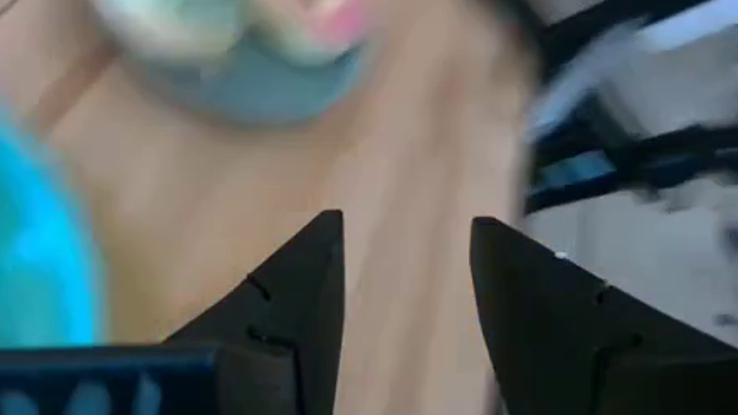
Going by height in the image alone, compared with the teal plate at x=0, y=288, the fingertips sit higher.
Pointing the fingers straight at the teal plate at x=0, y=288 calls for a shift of 158 mm to the left and 73 mm down.
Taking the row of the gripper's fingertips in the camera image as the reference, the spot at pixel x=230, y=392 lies below it.
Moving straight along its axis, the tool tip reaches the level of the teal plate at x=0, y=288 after 87 mm.
